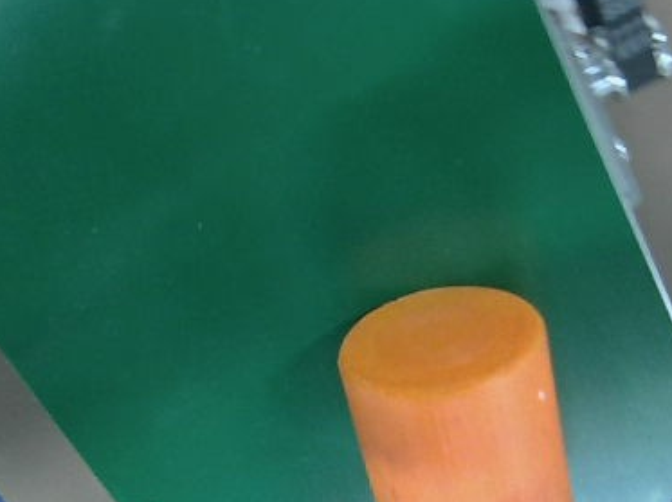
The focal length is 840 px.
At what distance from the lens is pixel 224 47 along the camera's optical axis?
177mm

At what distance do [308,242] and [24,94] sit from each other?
0.231 ft

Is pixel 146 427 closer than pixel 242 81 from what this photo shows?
No

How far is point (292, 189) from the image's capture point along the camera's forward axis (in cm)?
18.9

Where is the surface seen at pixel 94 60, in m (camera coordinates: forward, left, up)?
(0.178, 0.052, 0.041)

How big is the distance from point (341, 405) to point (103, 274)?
67 millimetres

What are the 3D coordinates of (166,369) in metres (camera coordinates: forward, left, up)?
(0.206, 0.041, -0.029)

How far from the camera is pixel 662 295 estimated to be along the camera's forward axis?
0.653ft

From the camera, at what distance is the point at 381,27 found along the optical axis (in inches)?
6.89

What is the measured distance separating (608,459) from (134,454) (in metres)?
0.122

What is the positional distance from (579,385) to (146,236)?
0.111 meters

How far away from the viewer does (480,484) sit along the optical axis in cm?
17.4

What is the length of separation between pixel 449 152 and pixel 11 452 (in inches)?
8.27

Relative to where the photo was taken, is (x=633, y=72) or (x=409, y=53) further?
(x=633, y=72)

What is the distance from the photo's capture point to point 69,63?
17.8cm

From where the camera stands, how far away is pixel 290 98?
181 millimetres

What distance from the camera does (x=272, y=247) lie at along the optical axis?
0.194 m

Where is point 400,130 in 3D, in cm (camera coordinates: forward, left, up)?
(18.4, -1.4, 2.7)

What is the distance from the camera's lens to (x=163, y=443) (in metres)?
0.214

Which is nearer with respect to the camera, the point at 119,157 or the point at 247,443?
the point at 119,157

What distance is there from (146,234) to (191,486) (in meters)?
0.070
